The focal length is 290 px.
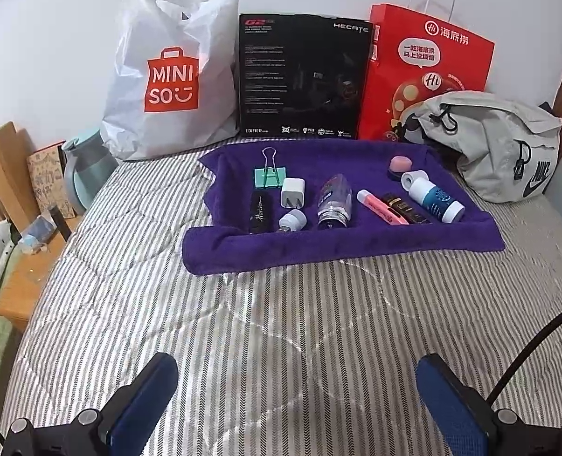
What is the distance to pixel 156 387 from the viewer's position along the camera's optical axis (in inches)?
3.23

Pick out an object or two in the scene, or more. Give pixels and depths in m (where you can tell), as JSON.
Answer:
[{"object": "pink-topped jar", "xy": [400, 166], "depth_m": 0.393}, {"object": "wooden nightstand", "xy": [29, 276]}, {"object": "white charger", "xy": [293, 193], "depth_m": 0.337}, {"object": "red paper bag", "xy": [430, 67], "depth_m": 0.379}, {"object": "white-and-blue bottle", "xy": [435, 196], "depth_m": 0.333}, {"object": "pink marker", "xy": [381, 207], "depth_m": 0.334}]

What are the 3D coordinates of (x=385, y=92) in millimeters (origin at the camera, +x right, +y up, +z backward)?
(169, 236, -426)

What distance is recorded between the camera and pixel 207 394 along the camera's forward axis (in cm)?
18.9

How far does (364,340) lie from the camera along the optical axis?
8.85 inches

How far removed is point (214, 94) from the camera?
41.7 centimetres

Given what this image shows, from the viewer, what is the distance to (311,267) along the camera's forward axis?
0.288 meters

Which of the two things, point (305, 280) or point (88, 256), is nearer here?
point (305, 280)

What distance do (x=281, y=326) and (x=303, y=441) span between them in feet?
0.332

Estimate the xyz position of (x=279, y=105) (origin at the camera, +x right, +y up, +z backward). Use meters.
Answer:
(-0.006, 0.217, -0.469)

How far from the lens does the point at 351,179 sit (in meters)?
0.406

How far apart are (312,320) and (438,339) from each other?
122 millimetres

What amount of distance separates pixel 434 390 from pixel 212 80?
0.455 meters

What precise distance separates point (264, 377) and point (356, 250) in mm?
156

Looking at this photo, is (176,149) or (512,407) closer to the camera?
(512,407)

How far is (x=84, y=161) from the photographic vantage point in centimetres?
44.8

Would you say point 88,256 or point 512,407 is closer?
point 512,407

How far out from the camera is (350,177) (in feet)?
1.340
